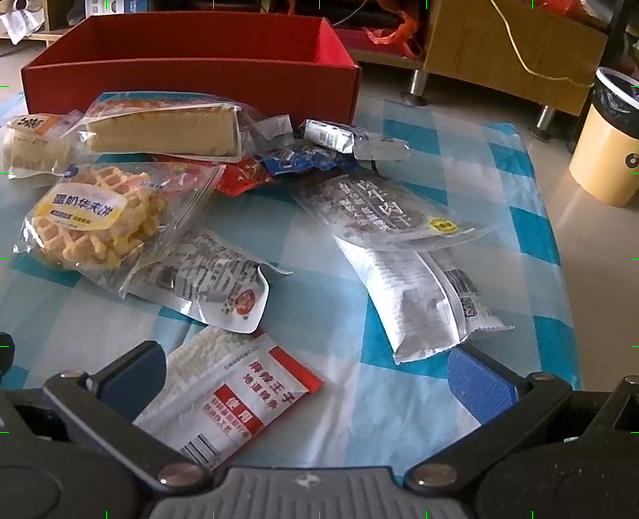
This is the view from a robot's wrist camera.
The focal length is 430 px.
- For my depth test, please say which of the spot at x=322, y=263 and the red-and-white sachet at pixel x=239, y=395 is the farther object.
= spot at x=322, y=263
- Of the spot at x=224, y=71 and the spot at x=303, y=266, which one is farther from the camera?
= spot at x=224, y=71
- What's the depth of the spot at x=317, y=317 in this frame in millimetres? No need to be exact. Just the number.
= 239
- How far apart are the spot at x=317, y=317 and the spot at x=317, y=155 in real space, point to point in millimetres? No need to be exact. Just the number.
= 122
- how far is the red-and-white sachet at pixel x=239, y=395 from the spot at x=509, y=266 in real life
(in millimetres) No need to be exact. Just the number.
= 204
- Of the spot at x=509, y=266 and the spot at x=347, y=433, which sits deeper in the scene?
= spot at x=509, y=266
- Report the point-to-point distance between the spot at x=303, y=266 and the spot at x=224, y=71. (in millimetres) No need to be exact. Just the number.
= 176
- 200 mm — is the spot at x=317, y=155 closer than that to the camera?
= No
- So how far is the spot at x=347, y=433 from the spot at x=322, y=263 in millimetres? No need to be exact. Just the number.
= 110
